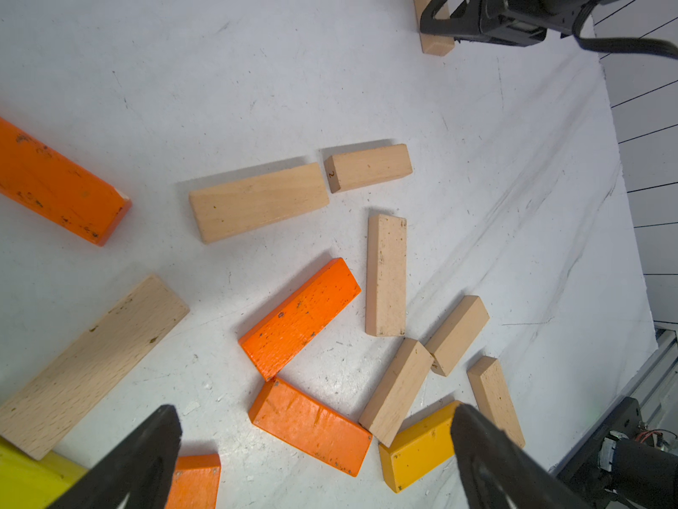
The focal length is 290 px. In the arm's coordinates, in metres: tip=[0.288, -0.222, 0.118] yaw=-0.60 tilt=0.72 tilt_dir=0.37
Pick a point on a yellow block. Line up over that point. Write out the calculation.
Yellow block: pixel (420, 449)
Where the gripper would land: (237, 354)
Error right in the picture: about 0.140 m
Error up in the picture: about -0.077 m
Picture right, in the arm's axes = (cos(yaw), sin(yaw)) = (cos(-0.60), sin(-0.60)) = (0.825, -0.565)
Picture up, in the arm's axes = (-sin(yaw), cos(yaw)) = (0.565, 0.825)
Move = error right * picture right + error up * picture up = 0.140 * (0.825, -0.565) + (-0.077) * (0.565, 0.825) = (0.072, -0.143) m
Target = tip + move = (0.288, -0.222) + (0.072, -0.143) = (0.360, -0.365) m
Distance to move = sqrt(0.072^2 + (-0.143)^2) = 0.160 m
Lined up already (within 0.02 m)? 0.160 >= 0.02, so no
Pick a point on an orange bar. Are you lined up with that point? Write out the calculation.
Orange bar: pixel (284, 412)
Where the gripper would land: (237, 354)
Error right in the picture: about 0.028 m
Error up in the picture: about -0.033 m
Picture right, in the arm's axes = (cos(yaw), sin(yaw)) = (cos(-0.60), sin(-0.60)) = (0.825, -0.565)
Picture up, in the arm's axes = (-sin(yaw), cos(yaw)) = (0.565, 0.825)
Move = error right * picture right + error up * picture up = 0.028 * (0.825, -0.565) + (-0.033) * (0.565, 0.825) = (0.004, -0.043) m
Target = tip + move = (0.288, -0.222) + (0.004, -0.043) = (0.292, -0.265) m
Distance to move = sqrt(0.004^2 + (-0.043)^2) = 0.043 m
Lined up (within 0.02 m)? 0.043 >= 0.02, so no
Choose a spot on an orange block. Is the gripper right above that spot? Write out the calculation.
Orange block: pixel (28, 179)
Where the gripper would land: (237, 354)
Error right in the picture: about -0.106 m
Error up in the picture: about 0.089 m
Picture right, in the arm's axes = (cos(yaw), sin(yaw)) = (cos(-0.60), sin(-0.60)) = (0.825, -0.565)
Picture up, in the arm's axes = (-sin(yaw), cos(yaw)) = (0.565, 0.825)
Move = error right * picture right + error up * picture up = -0.106 * (0.825, -0.565) + 0.089 * (0.565, 0.825) = (-0.037, 0.133) m
Target = tip + move = (0.288, -0.222) + (-0.037, 0.133) = (0.251, -0.089) m
Distance to move = sqrt((-0.037)^2 + 0.133^2) = 0.138 m
Lined up (within 0.02 m)? 0.138 >= 0.02, so no
